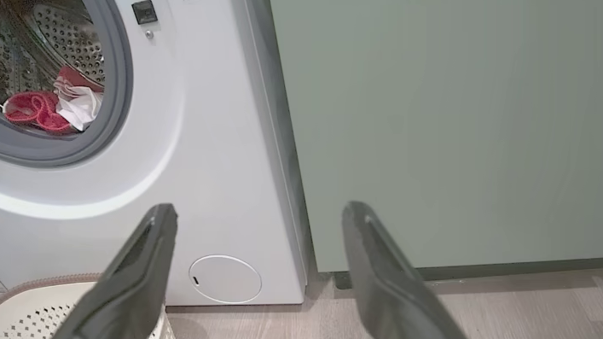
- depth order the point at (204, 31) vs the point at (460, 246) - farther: the point at (460, 246)
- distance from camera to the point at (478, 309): 0.659 m
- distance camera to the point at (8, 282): 0.699 m
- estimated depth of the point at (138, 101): 0.504 m
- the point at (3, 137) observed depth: 0.573 m
